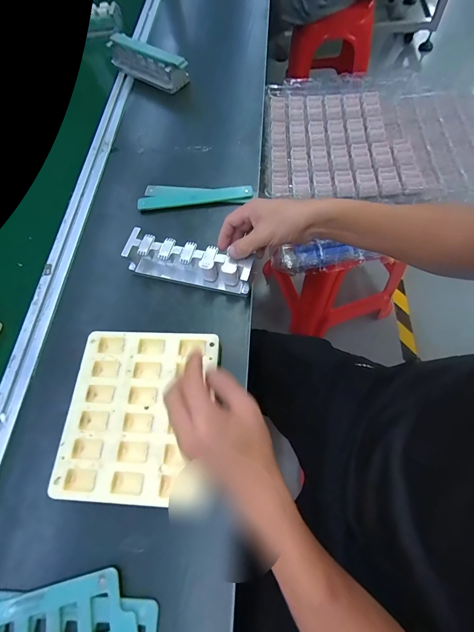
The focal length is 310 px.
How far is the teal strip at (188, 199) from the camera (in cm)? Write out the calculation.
Endpoints: (137, 200), (253, 190)
Actual size: about 20.0 cm
Size in pixels = sqrt((253 - 137)^2 + (200 - 190)^2) = 116 px
Distance = focal length * actual size / size in pixels = 310 * 20.0 / 116 = 53.4 cm
